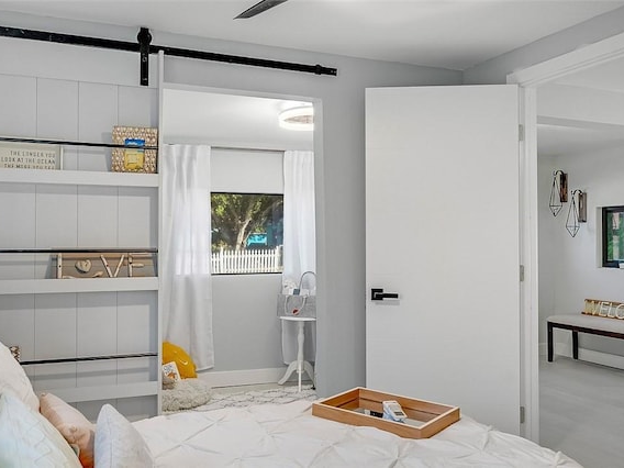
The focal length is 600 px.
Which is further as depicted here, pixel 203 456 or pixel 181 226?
pixel 181 226

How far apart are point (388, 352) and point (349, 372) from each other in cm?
32

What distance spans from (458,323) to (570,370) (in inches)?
143

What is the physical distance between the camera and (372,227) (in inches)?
150

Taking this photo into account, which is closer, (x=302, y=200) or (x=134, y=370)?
(x=134, y=370)

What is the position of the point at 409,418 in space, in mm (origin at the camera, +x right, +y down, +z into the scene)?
(415, 785, 2564)

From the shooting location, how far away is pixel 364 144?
13.0 ft

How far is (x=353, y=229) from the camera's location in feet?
12.9

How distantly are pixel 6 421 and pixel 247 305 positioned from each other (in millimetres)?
4659

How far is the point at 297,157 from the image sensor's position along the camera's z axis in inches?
249

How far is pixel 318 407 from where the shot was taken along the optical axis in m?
2.45

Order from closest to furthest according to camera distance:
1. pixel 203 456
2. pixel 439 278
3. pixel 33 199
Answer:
pixel 203 456 < pixel 33 199 < pixel 439 278

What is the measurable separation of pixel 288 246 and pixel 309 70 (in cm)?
275

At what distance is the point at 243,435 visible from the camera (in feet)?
7.15

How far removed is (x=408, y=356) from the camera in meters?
3.77

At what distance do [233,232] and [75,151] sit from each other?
308cm

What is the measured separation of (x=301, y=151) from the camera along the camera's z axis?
6377 millimetres

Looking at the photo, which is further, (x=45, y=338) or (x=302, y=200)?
(x=302, y=200)

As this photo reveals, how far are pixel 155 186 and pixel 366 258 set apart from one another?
1383mm

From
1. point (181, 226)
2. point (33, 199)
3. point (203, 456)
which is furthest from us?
point (181, 226)

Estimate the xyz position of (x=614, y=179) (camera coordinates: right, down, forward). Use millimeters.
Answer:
(3577, -643, 7065)

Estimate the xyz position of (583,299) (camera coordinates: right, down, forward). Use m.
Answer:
(3.36, 0.81, 7.40)

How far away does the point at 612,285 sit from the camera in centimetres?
705
